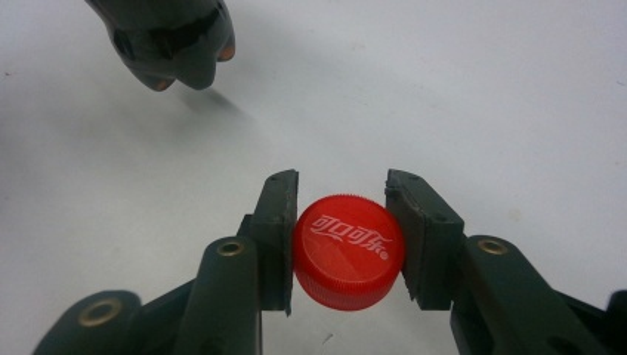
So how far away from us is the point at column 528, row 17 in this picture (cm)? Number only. 23.1
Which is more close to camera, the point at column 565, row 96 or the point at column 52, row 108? point at column 565, row 96
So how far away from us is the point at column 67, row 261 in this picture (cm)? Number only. 17.8
